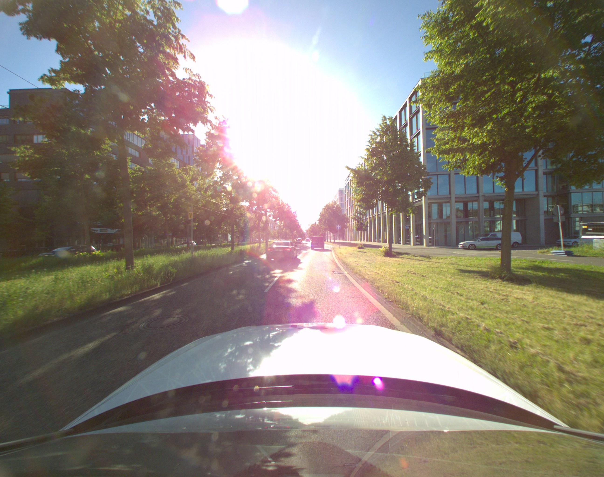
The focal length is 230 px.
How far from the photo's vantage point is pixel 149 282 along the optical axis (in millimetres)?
6572

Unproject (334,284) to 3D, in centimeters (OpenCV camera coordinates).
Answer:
(95, 155, 753)

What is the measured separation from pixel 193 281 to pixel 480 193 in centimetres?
3891

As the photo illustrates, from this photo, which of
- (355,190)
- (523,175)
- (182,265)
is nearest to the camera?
(523,175)

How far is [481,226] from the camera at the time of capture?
32843 mm

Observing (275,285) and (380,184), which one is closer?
(275,285)

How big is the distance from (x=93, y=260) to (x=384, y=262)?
1866 cm

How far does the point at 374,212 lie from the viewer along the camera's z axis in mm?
60164

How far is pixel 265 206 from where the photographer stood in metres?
27.0

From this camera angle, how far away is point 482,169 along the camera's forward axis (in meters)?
7.40

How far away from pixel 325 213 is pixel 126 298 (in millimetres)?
53639

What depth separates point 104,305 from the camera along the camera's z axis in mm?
4778

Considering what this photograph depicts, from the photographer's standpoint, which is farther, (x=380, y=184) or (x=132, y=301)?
(x=380, y=184)

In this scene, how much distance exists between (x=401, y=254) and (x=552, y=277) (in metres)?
10.0

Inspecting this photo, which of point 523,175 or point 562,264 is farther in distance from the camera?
point 562,264

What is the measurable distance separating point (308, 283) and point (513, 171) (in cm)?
709

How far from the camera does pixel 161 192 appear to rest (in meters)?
24.7

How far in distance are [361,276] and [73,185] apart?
20.6 metres

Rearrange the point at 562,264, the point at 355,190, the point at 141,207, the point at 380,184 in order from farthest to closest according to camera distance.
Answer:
the point at 141,207 > the point at 355,190 > the point at 380,184 > the point at 562,264

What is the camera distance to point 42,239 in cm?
3673

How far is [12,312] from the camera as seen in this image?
3543 mm

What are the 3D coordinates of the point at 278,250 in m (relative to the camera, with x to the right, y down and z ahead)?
(-1.70, 0.77, 13.81)

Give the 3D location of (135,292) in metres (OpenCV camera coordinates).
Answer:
(-4.44, 1.43, 5.89)
